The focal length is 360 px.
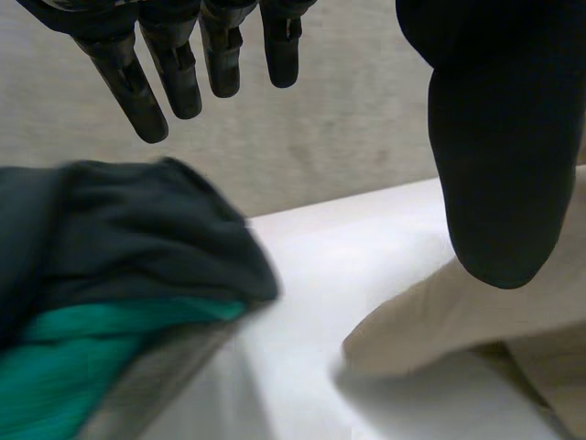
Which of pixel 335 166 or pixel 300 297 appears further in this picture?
pixel 335 166

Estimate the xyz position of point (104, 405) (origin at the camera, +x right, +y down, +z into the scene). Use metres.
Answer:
(-0.116, 0.112, 0.218)

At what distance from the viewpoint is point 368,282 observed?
356 mm

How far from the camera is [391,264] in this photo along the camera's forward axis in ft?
1.275

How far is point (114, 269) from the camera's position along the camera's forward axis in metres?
0.222

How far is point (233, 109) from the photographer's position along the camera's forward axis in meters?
0.641

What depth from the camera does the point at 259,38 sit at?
0.628 meters

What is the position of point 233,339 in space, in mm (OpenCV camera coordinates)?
(-49, 95, 292)

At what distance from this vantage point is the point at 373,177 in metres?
0.765

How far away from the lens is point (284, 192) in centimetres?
70.8

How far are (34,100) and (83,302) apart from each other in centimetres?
48.4

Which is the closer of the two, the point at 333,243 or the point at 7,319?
the point at 7,319

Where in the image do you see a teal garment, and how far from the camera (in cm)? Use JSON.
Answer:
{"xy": [73, 367], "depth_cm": 20.5}

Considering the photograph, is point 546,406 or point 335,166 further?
point 335,166

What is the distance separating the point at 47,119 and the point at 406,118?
657 mm

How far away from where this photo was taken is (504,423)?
7.63 inches

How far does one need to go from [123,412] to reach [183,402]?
3.5cm

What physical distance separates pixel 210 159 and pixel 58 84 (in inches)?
9.98
